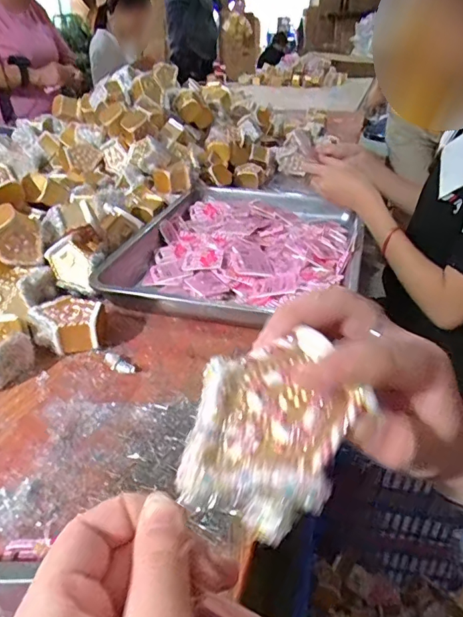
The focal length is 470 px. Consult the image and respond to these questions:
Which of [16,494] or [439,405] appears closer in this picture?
[439,405]

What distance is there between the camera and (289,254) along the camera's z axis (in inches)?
28.70

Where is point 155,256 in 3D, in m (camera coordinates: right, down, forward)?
(-0.119, -0.082, 0.744)

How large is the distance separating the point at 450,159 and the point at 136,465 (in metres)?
0.584

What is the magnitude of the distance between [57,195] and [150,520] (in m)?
0.668

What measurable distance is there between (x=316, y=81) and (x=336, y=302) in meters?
2.775

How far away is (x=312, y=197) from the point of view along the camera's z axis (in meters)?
0.890

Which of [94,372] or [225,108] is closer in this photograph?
[94,372]

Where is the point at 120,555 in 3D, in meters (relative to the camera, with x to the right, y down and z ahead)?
(-0.044, 0.098, 0.186)

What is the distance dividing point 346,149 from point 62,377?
0.675 m

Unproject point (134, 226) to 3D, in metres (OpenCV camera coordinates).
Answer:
(-0.153, -0.130, 0.743)

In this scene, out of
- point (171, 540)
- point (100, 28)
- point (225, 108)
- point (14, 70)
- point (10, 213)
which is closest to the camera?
point (171, 540)

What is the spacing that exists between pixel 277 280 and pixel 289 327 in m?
0.446

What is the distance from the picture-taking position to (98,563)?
175mm

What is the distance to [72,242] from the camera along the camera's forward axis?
0.632m

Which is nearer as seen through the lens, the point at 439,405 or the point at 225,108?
the point at 439,405

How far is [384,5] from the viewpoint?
0.845m

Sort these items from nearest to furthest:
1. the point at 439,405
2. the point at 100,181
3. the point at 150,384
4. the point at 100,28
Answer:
the point at 439,405 < the point at 150,384 < the point at 100,181 < the point at 100,28

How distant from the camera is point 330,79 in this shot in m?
2.649

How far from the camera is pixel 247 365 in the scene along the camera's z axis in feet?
0.656

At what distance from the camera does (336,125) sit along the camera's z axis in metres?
1.581

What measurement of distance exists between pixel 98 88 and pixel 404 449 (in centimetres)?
102.9

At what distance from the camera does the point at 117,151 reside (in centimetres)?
96.3
